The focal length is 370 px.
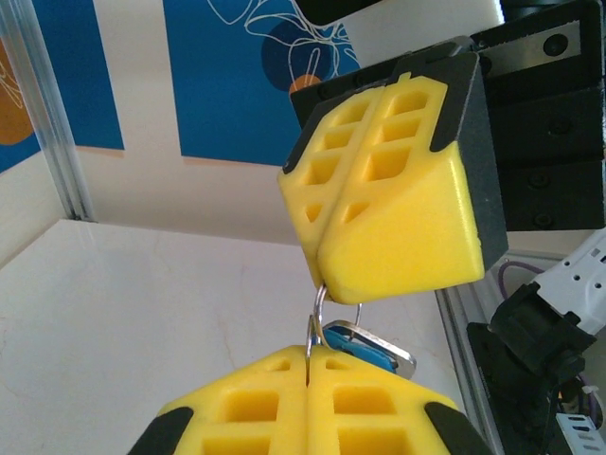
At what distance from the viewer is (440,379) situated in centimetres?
47.6

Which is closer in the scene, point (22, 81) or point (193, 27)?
point (193, 27)

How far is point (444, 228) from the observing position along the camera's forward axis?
0.08 m

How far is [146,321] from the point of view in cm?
52.4

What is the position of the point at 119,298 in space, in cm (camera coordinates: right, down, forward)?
(-27.7, 10.7, 55.9)

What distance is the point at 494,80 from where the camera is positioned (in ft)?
0.39

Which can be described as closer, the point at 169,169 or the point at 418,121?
the point at 418,121

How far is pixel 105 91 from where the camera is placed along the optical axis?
25.23 inches

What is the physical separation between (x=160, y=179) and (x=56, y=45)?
27.0 cm

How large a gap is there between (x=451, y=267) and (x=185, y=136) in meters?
0.66

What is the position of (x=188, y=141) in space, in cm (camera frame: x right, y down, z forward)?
(-20.9, -15.5, 67.6)

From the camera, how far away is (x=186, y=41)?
0.58 m

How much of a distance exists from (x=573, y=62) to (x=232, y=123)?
1.943ft

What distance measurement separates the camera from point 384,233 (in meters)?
0.08

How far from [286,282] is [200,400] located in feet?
1.79

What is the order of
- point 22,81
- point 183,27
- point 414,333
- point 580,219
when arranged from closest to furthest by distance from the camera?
point 580,219
point 414,333
point 183,27
point 22,81

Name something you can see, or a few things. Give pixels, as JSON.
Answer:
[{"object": "small blue-headed silver key", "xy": [369, 347]}]

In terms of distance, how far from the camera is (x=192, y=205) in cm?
74.9
